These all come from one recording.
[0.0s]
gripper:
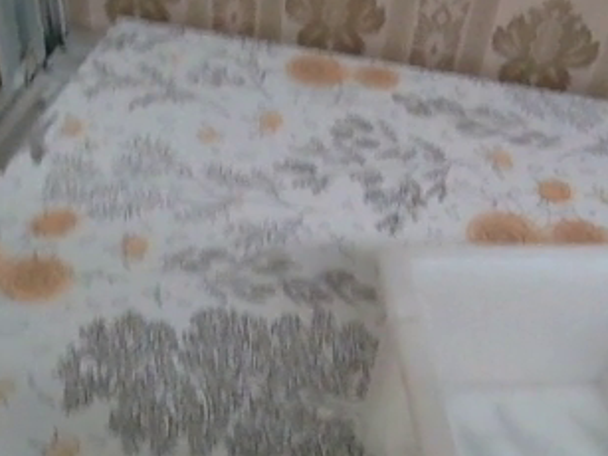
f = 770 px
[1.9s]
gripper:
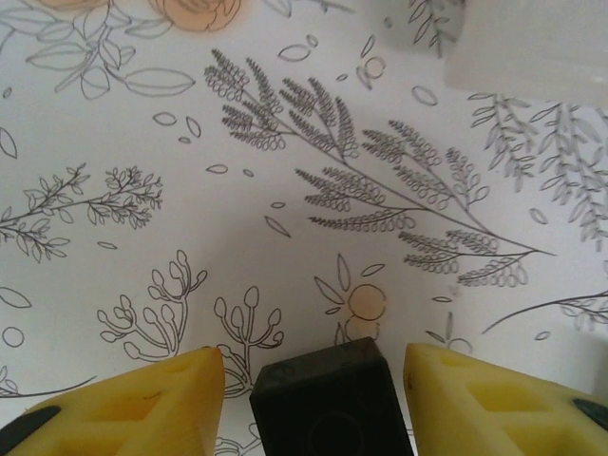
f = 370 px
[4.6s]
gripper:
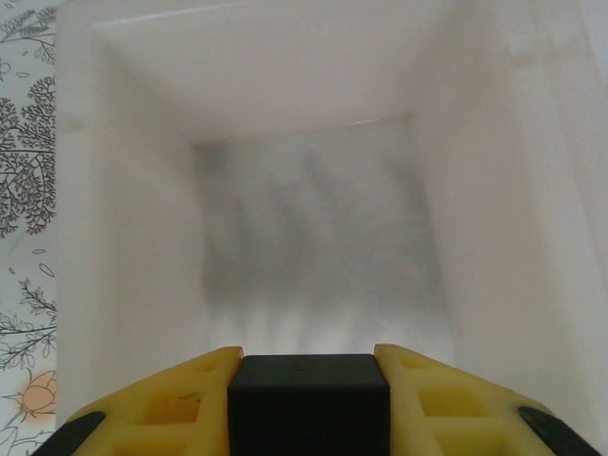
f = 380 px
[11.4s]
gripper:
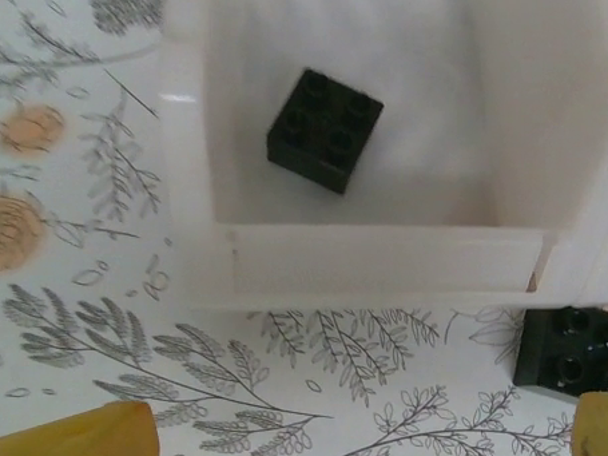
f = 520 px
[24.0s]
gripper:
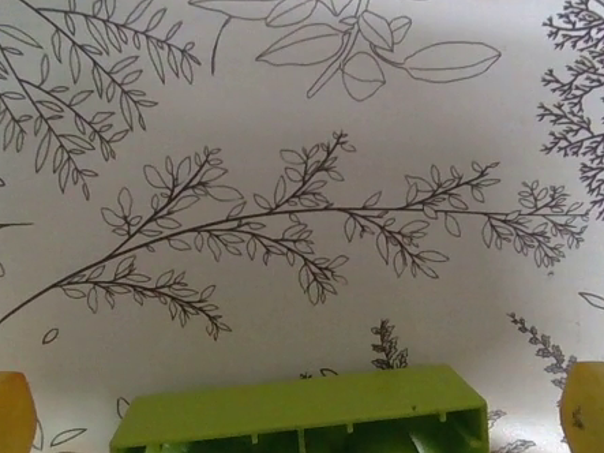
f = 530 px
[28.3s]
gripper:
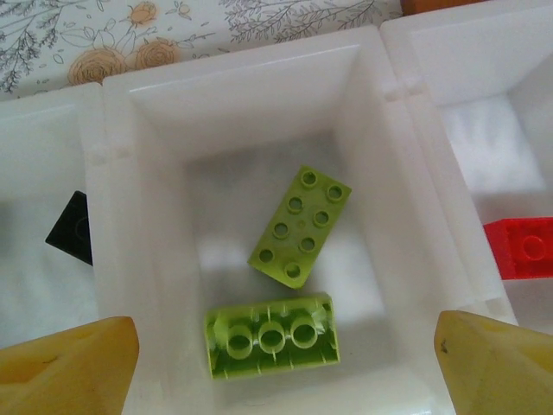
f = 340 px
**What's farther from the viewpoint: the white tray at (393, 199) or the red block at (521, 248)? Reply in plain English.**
That's the red block.

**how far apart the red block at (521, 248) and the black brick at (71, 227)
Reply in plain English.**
approx 24.1 centimeters

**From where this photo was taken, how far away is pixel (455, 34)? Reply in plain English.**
The depth is 14.9 centimeters.

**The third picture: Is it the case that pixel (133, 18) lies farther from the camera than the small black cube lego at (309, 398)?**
Yes.

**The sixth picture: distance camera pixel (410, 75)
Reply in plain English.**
Its depth is about 13.9 centimeters.

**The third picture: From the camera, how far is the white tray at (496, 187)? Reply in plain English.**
10.3 centimeters from the camera.

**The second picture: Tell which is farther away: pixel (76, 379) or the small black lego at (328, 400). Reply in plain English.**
pixel (76, 379)

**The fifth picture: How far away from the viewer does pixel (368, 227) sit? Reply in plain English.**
It's 11.1 centimeters away.

